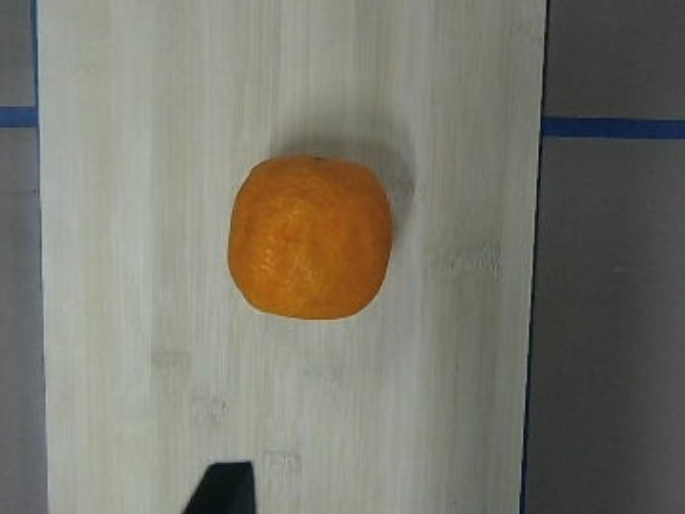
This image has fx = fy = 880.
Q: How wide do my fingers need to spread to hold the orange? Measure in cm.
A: 7.0 centimeters.
